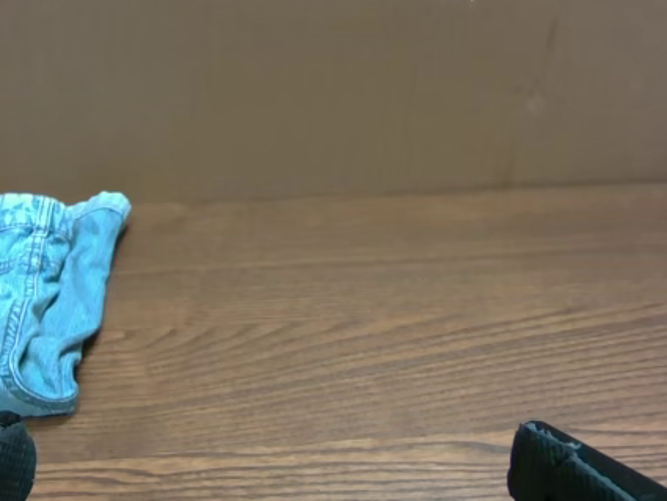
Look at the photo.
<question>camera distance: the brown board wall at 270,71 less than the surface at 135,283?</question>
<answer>Nope.</answer>
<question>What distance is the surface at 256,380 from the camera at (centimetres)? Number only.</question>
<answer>34.3</answer>
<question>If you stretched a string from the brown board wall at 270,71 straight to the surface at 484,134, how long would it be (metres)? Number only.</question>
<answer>0.265</answer>
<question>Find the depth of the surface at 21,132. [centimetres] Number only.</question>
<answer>52.0</answer>
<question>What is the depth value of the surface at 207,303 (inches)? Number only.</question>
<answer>16.5</answer>
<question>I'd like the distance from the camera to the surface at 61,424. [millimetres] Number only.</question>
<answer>295</answer>
